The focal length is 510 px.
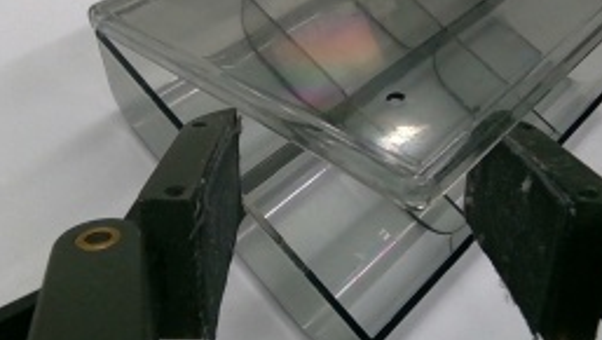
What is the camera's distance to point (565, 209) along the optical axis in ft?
0.230

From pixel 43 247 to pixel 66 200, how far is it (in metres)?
0.017

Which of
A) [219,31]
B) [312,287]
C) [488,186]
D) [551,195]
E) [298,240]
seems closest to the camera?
[551,195]

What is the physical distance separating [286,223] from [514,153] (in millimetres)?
108

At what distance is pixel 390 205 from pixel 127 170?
98mm

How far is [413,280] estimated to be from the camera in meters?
0.183

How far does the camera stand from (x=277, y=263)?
0.147 meters

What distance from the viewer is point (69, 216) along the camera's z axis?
17.2cm

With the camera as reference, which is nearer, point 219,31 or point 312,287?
point 312,287

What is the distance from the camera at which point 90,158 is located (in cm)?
18.2

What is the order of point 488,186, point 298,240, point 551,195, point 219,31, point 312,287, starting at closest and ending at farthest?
point 551,195 < point 488,186 < point 312,287 < point 219,31 < point 298,240

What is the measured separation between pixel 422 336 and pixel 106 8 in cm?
15.2

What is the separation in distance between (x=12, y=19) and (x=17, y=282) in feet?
0.347

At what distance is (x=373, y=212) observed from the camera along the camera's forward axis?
19.2cm

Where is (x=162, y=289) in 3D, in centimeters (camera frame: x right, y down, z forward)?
(-2.1, 1.8, 7.7)

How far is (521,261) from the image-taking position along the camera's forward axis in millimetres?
83

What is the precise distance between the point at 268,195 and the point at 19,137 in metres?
0.091

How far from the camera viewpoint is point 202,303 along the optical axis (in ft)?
0.256

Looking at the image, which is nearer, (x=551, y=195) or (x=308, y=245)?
(x=551, y=195)

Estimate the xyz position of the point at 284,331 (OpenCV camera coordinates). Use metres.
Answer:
(-0.005, 0.053, 0.170)

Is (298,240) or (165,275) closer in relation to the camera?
(165,275)

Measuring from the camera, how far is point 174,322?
0.079 m

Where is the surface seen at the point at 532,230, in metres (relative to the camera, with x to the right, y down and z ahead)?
(0.036, 0.009, 0.079)
